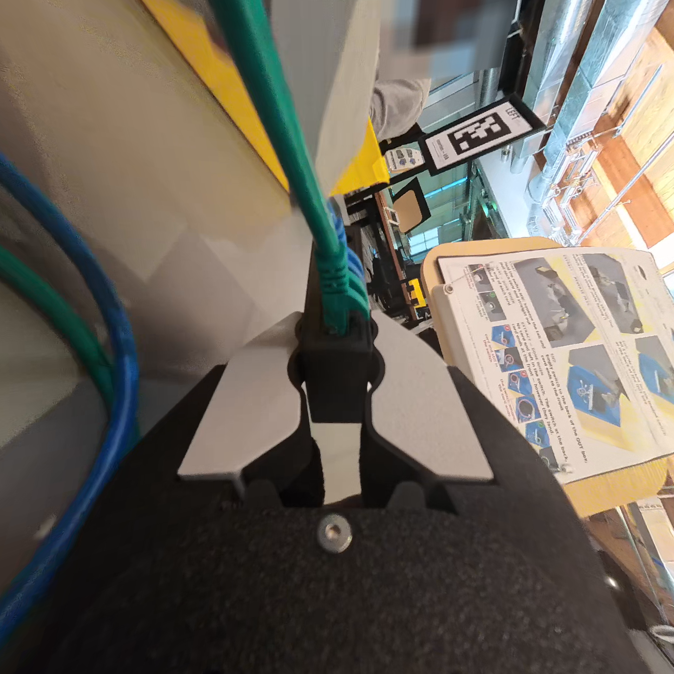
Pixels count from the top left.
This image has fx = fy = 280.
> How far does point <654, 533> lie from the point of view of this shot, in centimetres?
Roughly 373.2 centimetres.
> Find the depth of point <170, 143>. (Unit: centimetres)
Roughly 15.6 centimetres.
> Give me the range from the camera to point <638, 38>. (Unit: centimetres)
Roughly 236.8 centimetres.
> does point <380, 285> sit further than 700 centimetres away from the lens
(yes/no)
No.
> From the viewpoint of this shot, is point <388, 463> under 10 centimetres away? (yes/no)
Yes.
